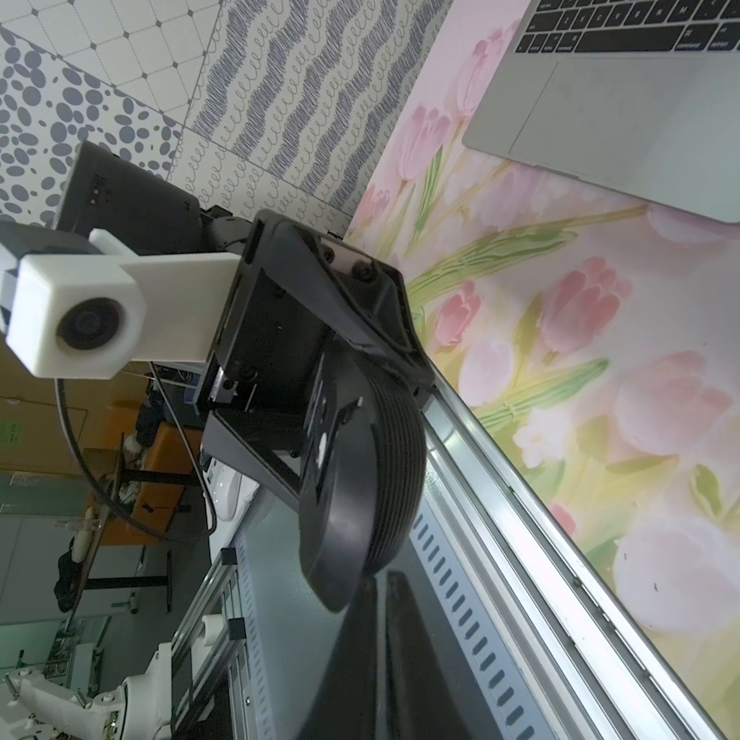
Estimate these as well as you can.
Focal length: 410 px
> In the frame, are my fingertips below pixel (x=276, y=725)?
no
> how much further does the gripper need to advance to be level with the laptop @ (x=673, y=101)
276 mm
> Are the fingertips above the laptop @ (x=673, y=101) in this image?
no
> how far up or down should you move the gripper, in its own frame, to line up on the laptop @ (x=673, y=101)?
111 mm up
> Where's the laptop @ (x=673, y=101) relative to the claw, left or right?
right
